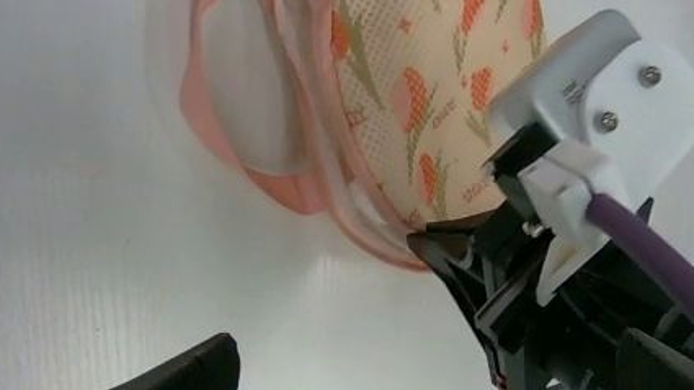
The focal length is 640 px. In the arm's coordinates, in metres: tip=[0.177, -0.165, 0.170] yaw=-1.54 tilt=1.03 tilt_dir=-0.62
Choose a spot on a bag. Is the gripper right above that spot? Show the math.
Bag: at (420, 17)
Spot straight below the gripper: (140, 274)
Offset right in the picture ≈ 0.113 m
Offset up in the picture ≈ 0.114 m
Picture right, in the arm's axes = (cos(yaw), sin(yaw)) = (cos(-1.54), sin(-1.54)) = (0.031, -1.000)
Picture up, in the arm's axes = (-sin(yaw), cos(yaw)) = (1.000, 0.031)
Move = offset right × picture right + offset up × picture up = 0.113 × (0.031, -1.000) + 0.114 × (1.000, 0.031) = (0.118, -0.109) m
Goal = tip + move = (0.177, -0.165) + (0.118, -0.109) = (0.295, -0.274) m
Distance to move = √(0.118² + (-0.109)²) = 0.161 m
Lined up (within 0.02 m)? 0.161 ≥ 0.02, so no
